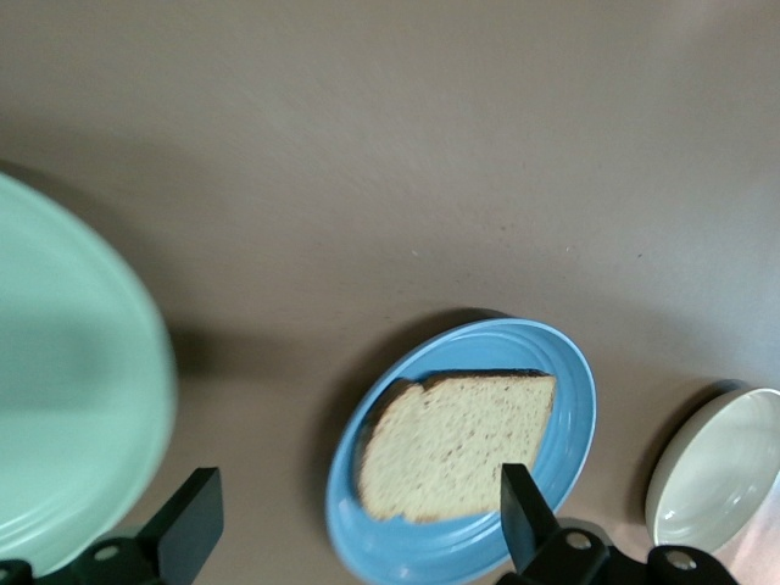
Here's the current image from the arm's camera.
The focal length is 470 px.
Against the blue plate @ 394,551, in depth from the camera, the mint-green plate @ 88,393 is closer.
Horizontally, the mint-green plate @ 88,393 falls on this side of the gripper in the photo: left
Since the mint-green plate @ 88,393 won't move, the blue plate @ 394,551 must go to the left in the image to meet it.
